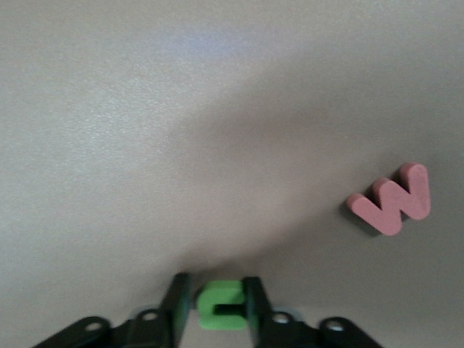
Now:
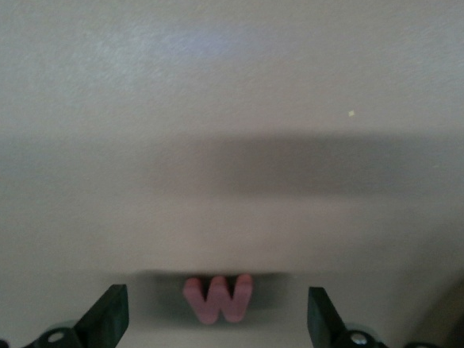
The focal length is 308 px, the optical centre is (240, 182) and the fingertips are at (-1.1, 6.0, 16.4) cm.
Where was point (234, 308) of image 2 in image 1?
[416, 201]
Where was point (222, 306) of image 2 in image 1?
[401, 205]
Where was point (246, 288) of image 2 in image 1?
[418, 170]
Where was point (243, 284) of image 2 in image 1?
[412, 167]
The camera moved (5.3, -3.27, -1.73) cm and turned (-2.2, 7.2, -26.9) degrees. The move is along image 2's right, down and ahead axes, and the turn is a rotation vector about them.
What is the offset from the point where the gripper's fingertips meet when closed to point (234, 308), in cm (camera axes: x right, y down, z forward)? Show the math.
Match in image 1: (416, 201)
Lens distortion: small
With the camera's turn undone = (416, 201) rotated by (2.2, -7.2, 26.9) degrees = (346, 253)
Disparity in x = 346 - 234 = 112 px
Pixels from centre = 346 - 240 = 106 px
Depth = (focal length × move right - pixels from centre × move ahead) / disparity = (308 × 5.3 - 106 × (-1.73)) / 112 = (1632.4 - (-183.38)) / 112 = 1815.78 / 112 = 16.2 cm
Right of the camera = (x - centre x) × depth / focal length = (234 - 240) × 16.2 / 308 = -0.3 cm
Down from the camera = (y - centre y) × depth / focal length = (308 - 182) × 16.2 / 308 = 6.6 cm
Offset = (right, down, depth) - fingertips = (-0.3, 6.6, 16.2) - (-1.1, 6.0, 16.4) = (0.8, 0.6, -0.2) cm
If I closed now, would that point be between the fingertips? yes
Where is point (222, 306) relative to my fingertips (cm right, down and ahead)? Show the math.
Match in image 1: (401, 205)
Lens distortion: small
With the camera's turn undone = (401, 205) rotated by (2.2, -7.2, 26.9) degrees = (332, 250)
Disparity in x = 332 - 222 = 110 px
Pixels from centre = 332 - 240 = 92 px
Depth = (focal length × move right - pixels from centre × move ahead) / disparity = (308 × 5.3 - 92 × (-1.73)) / 110 = (1632.4 - (-159.16)) / 110 = 1791.56 / 110 = 16.3 cm
Right of the camera = (x - centre x) × depth / focal length = (222 - 240) × 16.3 / 308 = -1.0 cm
Down from the camera = (y - centre y) × depth / focal length = (306 - 182) × 16.3 / 308 = 6.6 cm
Offset = (right, down, depth) - fingertips = (-1.0, 6.6, 16.3) - (-1.1, 6.0, 16.4) = (0.1, 0.6, -0.1) cm
If I closed now, would that point be between the fingertips? yes
